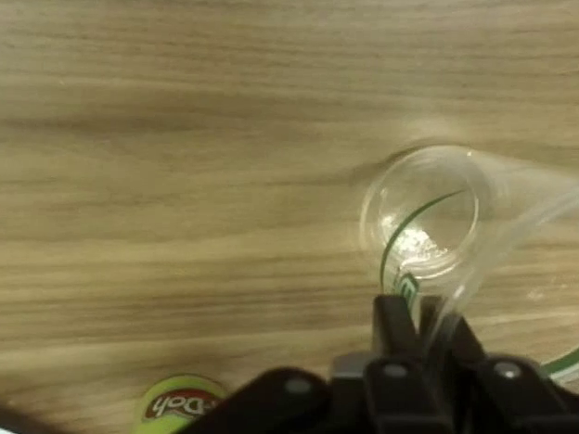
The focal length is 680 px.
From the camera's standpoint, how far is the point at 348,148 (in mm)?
239

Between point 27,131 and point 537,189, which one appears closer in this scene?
point 27,131

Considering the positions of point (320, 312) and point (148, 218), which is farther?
point (320, 312)

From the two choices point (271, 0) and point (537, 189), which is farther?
point (537, 189)

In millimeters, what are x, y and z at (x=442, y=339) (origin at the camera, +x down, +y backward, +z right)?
(28, -152, 34)

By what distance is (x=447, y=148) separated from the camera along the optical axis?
24.5 centimetres

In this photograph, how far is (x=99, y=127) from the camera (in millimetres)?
223

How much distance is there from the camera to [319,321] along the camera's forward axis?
26.0 centimetres

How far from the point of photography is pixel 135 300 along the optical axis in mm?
245

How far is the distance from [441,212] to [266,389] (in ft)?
0.493

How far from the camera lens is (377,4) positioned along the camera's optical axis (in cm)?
22.5

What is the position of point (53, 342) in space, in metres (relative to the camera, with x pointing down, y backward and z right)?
(0.046, -0.245, -0.086)

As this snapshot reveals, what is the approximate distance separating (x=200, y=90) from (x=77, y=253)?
0.071m

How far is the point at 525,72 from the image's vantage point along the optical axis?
24.1cm

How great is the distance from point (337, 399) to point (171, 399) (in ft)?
0.434

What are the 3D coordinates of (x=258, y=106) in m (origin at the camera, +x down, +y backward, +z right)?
(-0.037, -0.229, -0.010)

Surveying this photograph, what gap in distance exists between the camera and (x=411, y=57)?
233 millimetres

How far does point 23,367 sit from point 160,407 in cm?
5.3

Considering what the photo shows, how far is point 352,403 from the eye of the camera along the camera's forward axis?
124 mm

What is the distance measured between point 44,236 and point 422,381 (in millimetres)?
155

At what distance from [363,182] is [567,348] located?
118 millimetres
